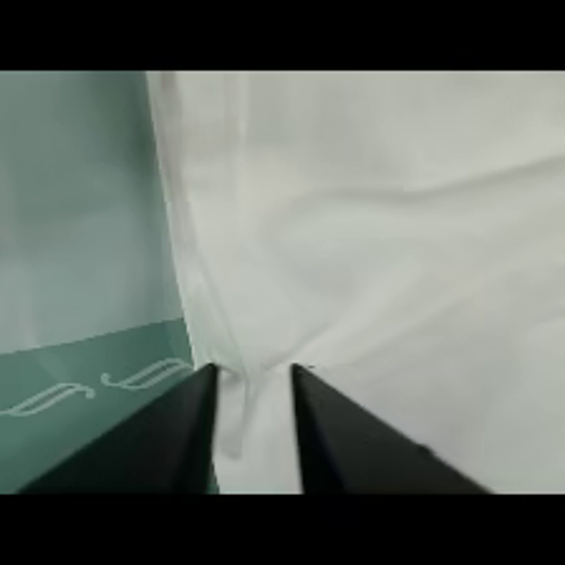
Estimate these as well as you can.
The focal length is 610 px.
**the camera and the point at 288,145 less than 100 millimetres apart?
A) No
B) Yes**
A

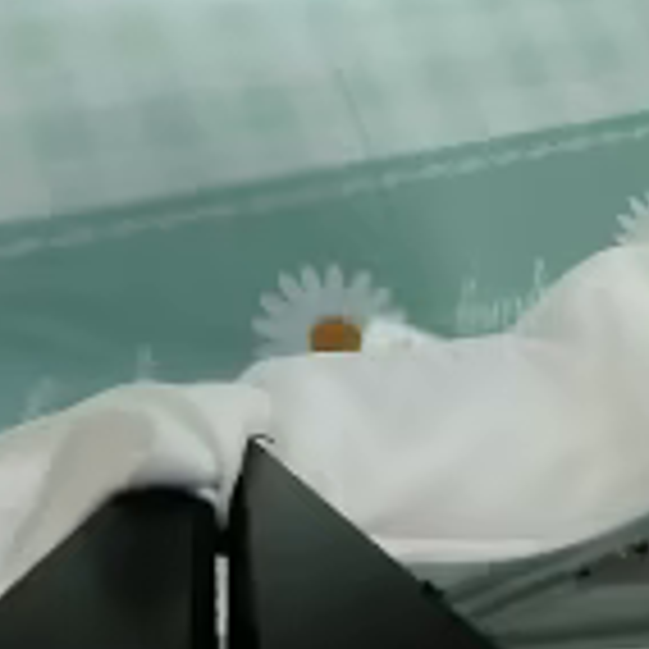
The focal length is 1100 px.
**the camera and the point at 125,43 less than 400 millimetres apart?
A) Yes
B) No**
B

